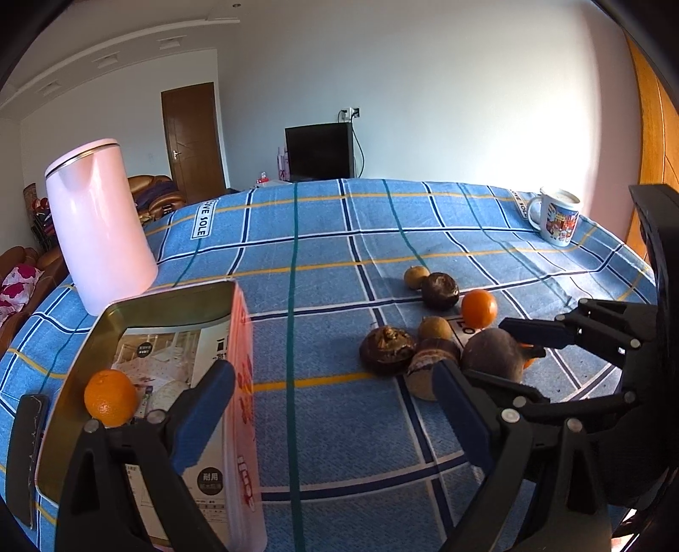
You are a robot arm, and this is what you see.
Looking at point (310,371) and point (506,197), what sits nearer the lens is point (310,371).
Point (160,418) sits 0.063 meters from the camera.
The camera sees point (529,172) at a depth of 0.850 meters.
Comparing point (144,332) and point (315,471), the smaller distance from the camera belongs to point (315,471).
Going straight from point (160,418) to point (144,332) covers 0.198 meters.
